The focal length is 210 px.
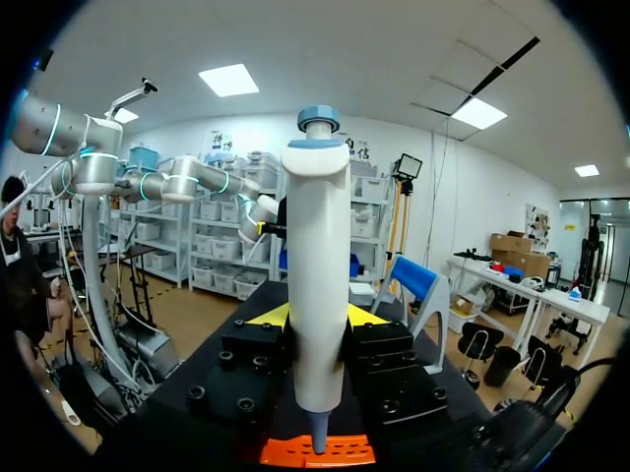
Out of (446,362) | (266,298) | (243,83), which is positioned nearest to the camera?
(446,362)

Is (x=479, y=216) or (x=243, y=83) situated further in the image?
(x=479, y=216)

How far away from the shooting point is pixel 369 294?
0.865 metres

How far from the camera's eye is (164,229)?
275.7 cm

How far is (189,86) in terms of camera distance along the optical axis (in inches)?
69.31

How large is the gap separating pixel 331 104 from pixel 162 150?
3037 millimetres

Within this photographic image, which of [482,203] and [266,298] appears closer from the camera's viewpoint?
[266,298]

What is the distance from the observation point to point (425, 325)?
201.3cm

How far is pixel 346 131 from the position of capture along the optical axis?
8.669ft

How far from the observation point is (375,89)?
1.897 metres

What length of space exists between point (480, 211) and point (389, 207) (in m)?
1.944

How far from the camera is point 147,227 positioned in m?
2.352

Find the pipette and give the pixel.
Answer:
(317, 266)

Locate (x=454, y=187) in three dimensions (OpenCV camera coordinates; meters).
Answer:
(2.034, -0.645, 2.608)

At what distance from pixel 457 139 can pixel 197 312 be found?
427.3cm

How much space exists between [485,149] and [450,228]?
167.9cm

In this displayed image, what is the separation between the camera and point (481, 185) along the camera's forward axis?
257.7 cm

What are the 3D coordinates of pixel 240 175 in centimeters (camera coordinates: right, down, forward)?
(-90.6, -63.0, 222.1)
